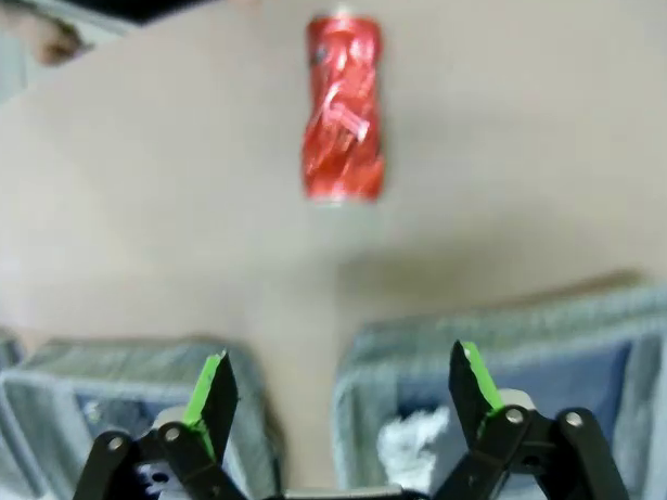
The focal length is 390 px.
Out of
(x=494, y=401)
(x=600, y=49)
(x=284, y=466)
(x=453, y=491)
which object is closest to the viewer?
(x=453, y=491)

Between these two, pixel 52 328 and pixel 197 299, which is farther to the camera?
pixel 52 328

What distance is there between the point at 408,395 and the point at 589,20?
0.335m

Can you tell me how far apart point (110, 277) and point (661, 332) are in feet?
1.516

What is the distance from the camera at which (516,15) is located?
24.1 centimetres

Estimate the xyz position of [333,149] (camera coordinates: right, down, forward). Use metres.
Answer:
(0.000, -0.062, 0.241)

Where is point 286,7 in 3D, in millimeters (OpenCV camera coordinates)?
(-36, -189, 268)

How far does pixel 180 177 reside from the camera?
304 mm

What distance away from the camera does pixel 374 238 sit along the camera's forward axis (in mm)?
287

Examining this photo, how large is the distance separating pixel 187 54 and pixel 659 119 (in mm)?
394

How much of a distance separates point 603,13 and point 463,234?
0.225 m

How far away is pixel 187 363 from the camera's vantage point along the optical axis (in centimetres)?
29.8

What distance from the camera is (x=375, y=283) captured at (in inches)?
11.50

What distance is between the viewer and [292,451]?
327mm

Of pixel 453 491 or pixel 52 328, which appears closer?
pixel 453 491

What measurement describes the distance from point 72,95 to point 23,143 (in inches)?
3.63

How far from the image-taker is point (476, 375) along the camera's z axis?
110 millimetres

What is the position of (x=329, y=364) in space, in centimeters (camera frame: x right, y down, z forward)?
(-0.3, 9.1, 30.8)

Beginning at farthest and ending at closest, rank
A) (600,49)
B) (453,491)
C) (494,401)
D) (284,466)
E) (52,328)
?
(52,328) → (284,466) → (600,49) → (494,401) → (453,491)

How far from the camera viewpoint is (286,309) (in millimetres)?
306

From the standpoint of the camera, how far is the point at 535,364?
272mm

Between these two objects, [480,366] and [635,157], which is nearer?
[480,366]

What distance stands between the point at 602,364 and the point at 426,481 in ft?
0.567
